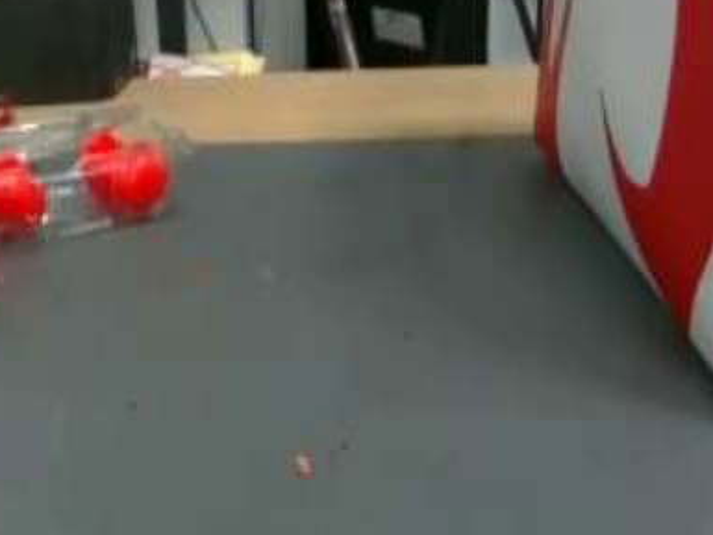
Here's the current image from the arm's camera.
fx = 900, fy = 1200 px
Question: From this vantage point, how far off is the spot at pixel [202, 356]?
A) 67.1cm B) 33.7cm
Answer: B

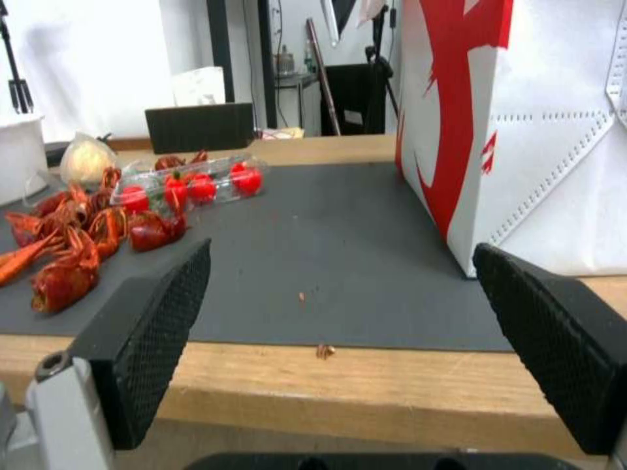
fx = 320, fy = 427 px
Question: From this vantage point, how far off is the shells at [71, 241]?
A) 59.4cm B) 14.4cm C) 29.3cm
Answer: C

